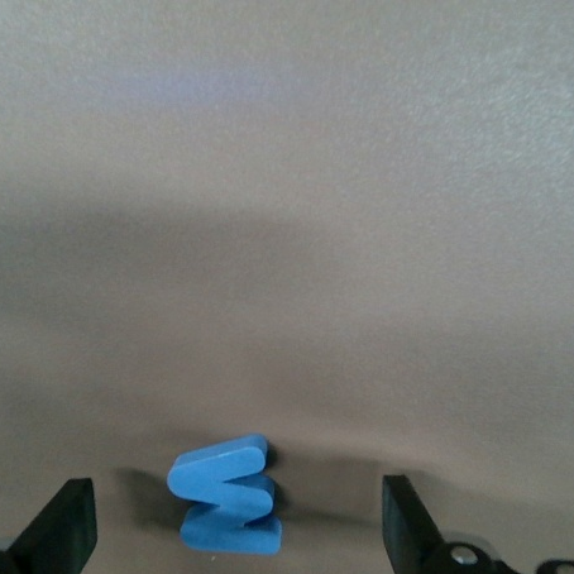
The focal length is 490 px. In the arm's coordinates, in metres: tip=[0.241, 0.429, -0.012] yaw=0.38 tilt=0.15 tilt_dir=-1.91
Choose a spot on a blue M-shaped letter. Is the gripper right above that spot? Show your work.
Blue M-shaped letter: at (229, 497)
Where the gripper would land: (239, 483)
Error right in the image ≈ -0.001 m
Error up in the image ≈ 0.005 m, ignoring height (the point only appears below the landing spot because of the viewpoint)
Image right, in the arm's axes = (cos(yaw), sin(yaw)) = (cos(0.38), sin(0.38)) = (0.929, 0.371)
Image up, in the arm's axes = (-sin(yaw), cos(yaw)) = (-0.371, 0.929)
Move = error right * image right + error up * image up = -0.001 * (0.929, 0.371) + 0.005 * (-0.371, 0.929) = (-0.003, 0.004) m
Goal = tip + move = (0.241, 0.429) + (-0.003, 0.004) = (0.238, 0.433) m
Length of the move = sqrt((-0.003)^2 + 0.004^2) = 0.005 m
Lined up (within 0.02 m)? 0.005 < 0.02, so yes
